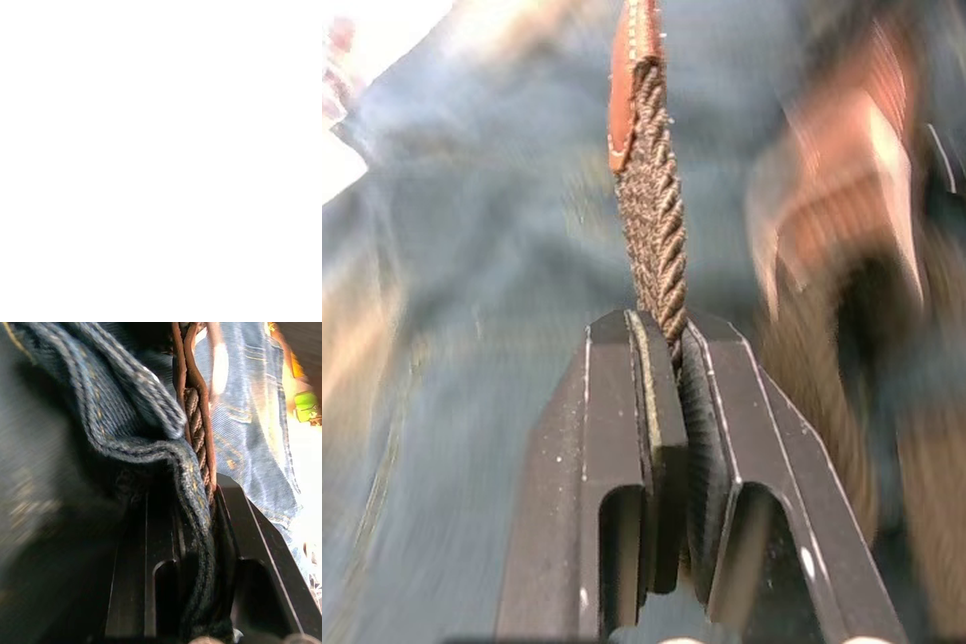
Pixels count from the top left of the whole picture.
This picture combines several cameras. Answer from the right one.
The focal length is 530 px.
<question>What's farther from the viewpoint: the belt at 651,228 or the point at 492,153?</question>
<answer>The point at 492,153</answer>
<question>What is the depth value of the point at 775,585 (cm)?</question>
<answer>6.0 centimeters</answer>
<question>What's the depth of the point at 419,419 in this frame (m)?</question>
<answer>0.192 meters</answer>
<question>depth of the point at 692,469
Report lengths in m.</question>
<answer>0.069 meters</answer>
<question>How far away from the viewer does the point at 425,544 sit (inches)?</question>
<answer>6.5 inches</answer>
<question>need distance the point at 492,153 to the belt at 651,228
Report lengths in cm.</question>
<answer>18.0 centimeters</answer>
